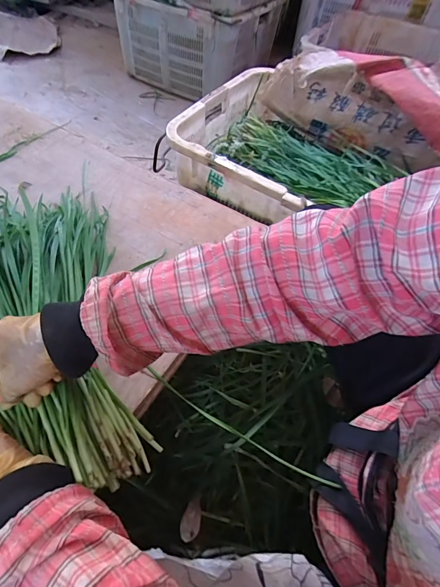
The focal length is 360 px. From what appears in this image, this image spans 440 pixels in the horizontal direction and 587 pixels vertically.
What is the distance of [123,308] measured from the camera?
285 mm

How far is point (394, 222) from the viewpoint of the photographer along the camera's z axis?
0.824ft

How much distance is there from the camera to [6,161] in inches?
24.48

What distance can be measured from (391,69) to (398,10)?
0.819 meters

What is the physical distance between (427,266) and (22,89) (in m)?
1.797

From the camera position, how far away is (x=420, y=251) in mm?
245

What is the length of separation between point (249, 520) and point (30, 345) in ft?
1.548

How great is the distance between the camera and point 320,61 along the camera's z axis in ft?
3.111

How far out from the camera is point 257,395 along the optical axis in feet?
1.922

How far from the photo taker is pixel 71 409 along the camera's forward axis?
1.089 ft

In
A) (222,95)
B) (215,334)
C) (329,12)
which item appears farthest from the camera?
(329,12)

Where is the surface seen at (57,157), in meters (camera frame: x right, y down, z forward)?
(-0.317, -0.262, 0.644)

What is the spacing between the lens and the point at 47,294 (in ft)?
1.321

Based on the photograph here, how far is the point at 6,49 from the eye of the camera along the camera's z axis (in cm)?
162.1

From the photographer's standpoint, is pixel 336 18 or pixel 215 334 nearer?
pixel 215 334

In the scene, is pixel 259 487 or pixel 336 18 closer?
pixel 259 487

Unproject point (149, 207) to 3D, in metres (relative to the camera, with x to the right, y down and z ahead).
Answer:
(-0.126, -0.150, 0.602)

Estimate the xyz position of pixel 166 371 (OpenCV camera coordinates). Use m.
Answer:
(-0.072, 0.098, 0.453)

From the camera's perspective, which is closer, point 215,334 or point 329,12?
point 215,334

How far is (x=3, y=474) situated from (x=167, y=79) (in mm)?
1621

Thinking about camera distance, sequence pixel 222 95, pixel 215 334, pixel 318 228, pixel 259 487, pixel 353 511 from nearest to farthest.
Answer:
pixel 318 228, pixel 215 334, pixel 353 511, pixel 259 487, pixel 222 95

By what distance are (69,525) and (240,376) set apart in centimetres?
37.3

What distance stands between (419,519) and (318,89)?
97.8cm
